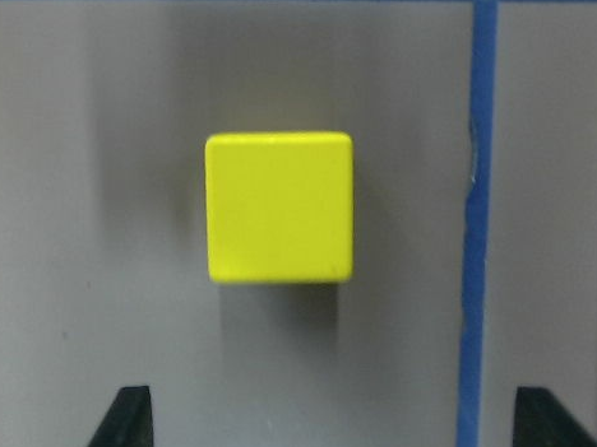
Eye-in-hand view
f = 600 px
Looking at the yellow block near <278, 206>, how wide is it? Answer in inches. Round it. Just about 2in.
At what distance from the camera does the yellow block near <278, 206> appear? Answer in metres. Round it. Approximately 0.20m.
